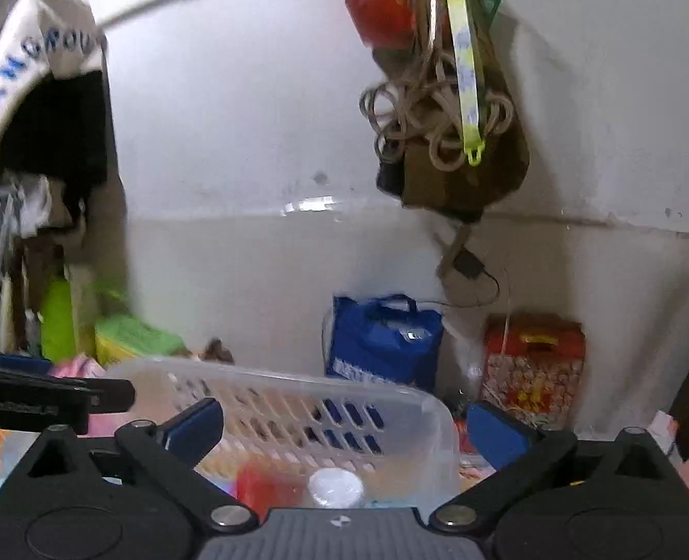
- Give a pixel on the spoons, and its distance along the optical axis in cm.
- I don't see any spoons in this image.
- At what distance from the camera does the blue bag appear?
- 78.4 cm
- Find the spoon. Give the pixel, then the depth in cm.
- I don't see a spoon.
